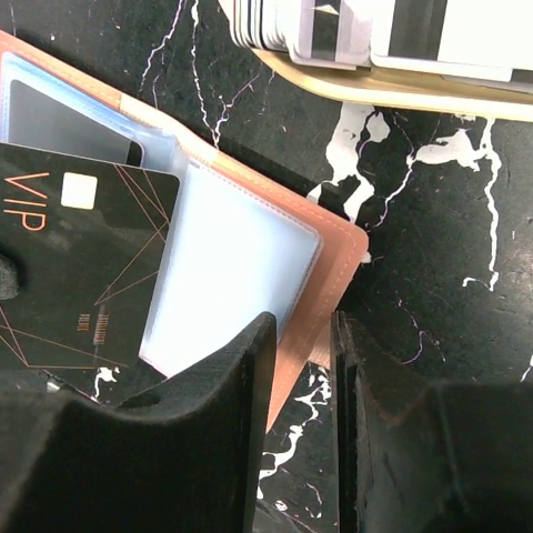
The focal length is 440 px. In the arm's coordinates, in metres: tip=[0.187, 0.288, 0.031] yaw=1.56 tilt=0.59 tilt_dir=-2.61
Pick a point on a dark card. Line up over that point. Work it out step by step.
Dark card: pixel (82, 224)
Spot straight below the gripper: (310, 309)
Gap right in the picture ~ -0.065 m
Gap up in the picture ~ 0.033 m
Picture right, in the arm's axes = (cos(yaw), sin(yaw)) = (cos(1.56), sin(1.56)) = (0.011, 1.000)
Picture up, in the arm's axes = (-sin(yaw), cos(yaw)) = (-1.000, 0.011)
Move = gap right * picture right + gap up * picture up = -0.065 * (0.011, 1.000) + 0.033 * (-1.000, 0.011) = (-0.034, -0.065) m
Target = tip + move = (0.187, 0.288) + (-0.034, -0.065) = (0.153, 0.223) m
Distance to move = sqrt((-0.034)**2 + (-0.065)**2) = 0.073 m
Lined up to begin with (within 0.02 m)? 0.073 >= 0.02, so no
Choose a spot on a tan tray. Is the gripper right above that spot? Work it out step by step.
Tan tray: pixel (385, 88)
Spot straight below the gripper: (310, 309)
Gap right in the picture ~ 0.028 m
Gap up in the picture ~ 0.073 m
Picture right, in the arm's axes = (cos(yaw), sin(yaw)) = (cos(1.56), sin(1.56)) = (0.011, 1.000)
Picture up, in the arm's axes = (-sin(yaw), cos(yaw)) = (-1.000, 0.011)
Move = gap right * picture right + gap up * picture up = 0.028 * (0.011, 1.000) + 0.073 * (-1.000, 0.011) = (-0.073, 0.029) m
Target = tip + move = (0.187, 0.288) + (-0.073, 0.029) = (0.114, 0.317) m
Distance to move = sqrt((-0.073)**2 + 0.029**2) = 0.079 m
Lined up (within 0.02 m)? 0.079 >= 0.02, so no
